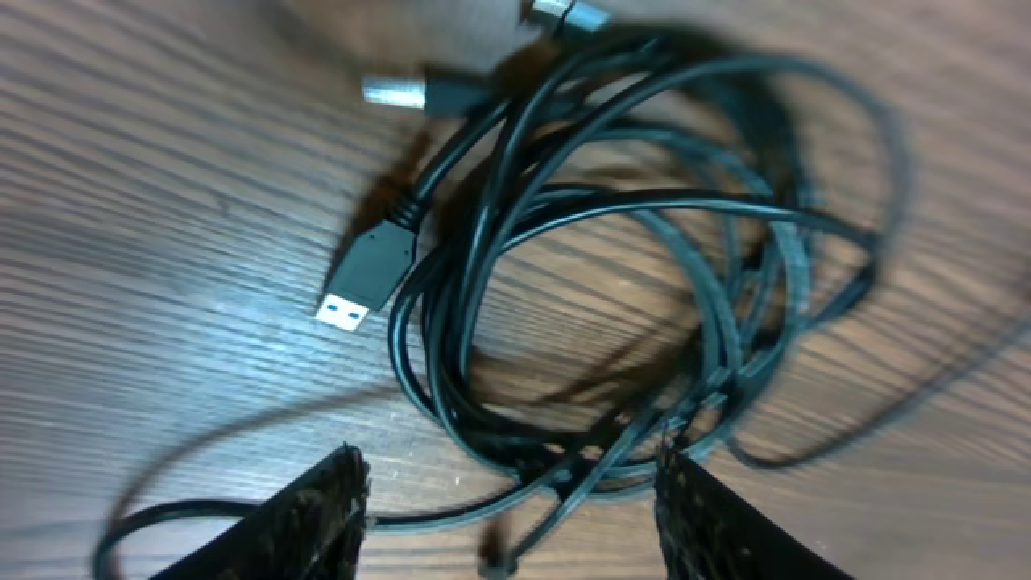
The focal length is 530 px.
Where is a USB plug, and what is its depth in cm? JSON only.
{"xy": [366, 276], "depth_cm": 13.7}
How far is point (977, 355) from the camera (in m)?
0.210
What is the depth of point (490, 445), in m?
0.172
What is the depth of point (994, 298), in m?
0.196
